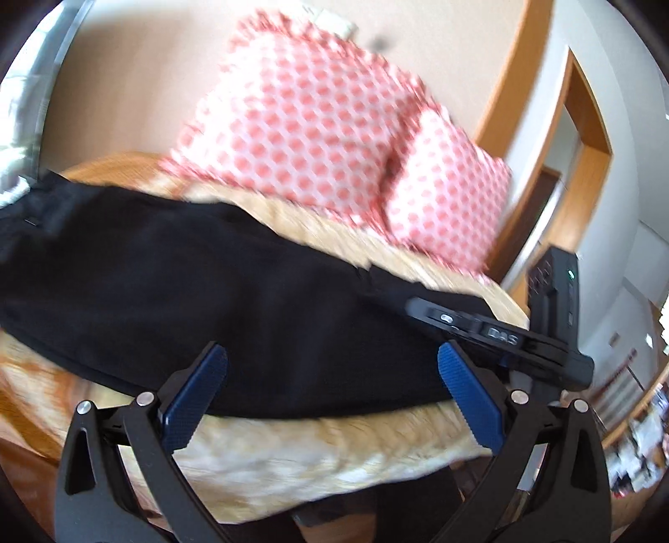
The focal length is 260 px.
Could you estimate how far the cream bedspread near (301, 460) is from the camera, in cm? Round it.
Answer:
That's 12 centimetres.
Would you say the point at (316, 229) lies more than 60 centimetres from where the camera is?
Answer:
No
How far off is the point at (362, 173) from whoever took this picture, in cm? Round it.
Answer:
I'd say 54 centimetres.
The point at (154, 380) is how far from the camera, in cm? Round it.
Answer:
Roughly 10 centimetres.
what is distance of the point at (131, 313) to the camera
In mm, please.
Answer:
The depth is 126 millimetres.
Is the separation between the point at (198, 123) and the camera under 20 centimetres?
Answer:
No
